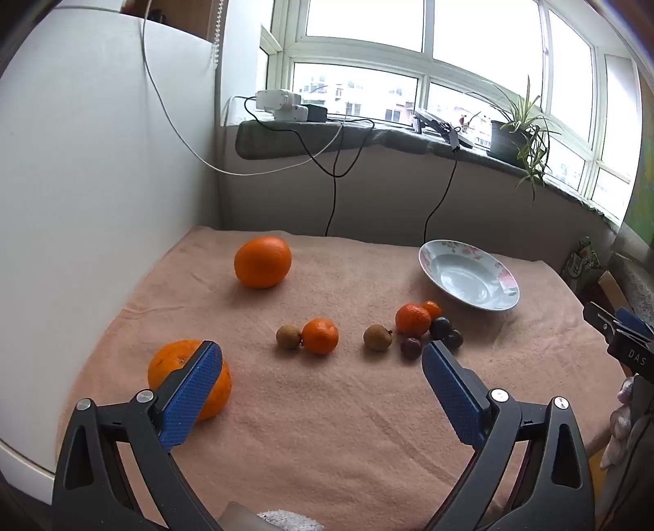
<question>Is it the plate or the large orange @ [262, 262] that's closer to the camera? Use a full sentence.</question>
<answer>From the camera's viewpoint, the closer of the plate and the large orange @ [262, 262] is the large orange.</answer>
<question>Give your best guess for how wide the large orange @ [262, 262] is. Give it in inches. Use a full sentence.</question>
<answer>The real width of the large orange @ [262, 262] is roughly 2.8 in.</answer>
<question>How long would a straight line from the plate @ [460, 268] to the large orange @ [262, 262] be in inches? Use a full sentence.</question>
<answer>Measured in 3D, the distance from the plate @ [460, 268] to the large orange @ [262, 262] is 12.4 in.</answer>
